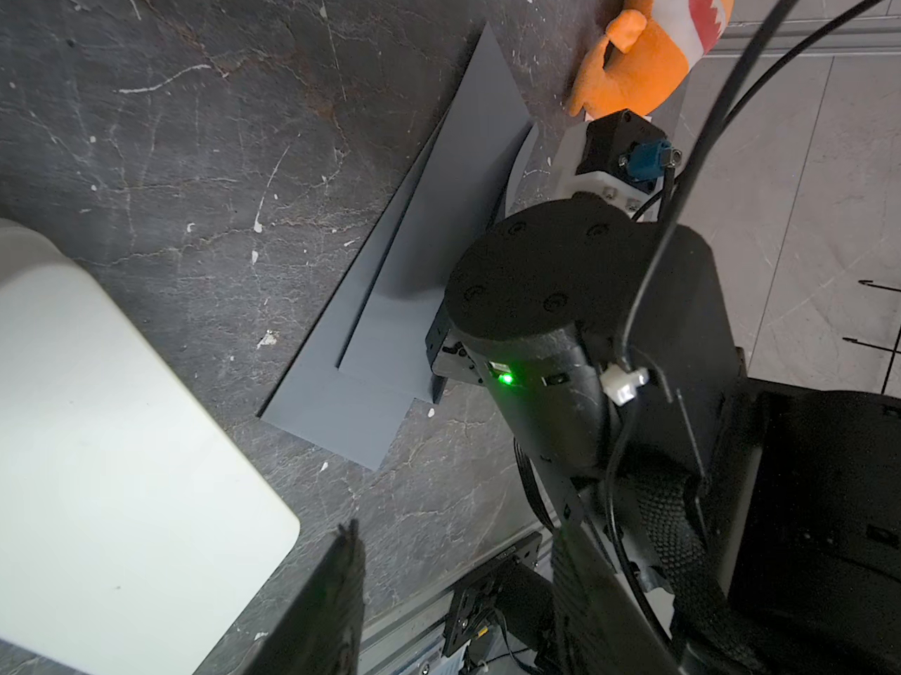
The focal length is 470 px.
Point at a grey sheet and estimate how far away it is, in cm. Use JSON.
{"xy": [486, 126], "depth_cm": 32.4}
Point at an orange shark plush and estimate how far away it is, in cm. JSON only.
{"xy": [669, 26], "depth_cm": 42.5}
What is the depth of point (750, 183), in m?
0.754
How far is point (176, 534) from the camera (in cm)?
14.8
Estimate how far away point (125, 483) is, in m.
0.132
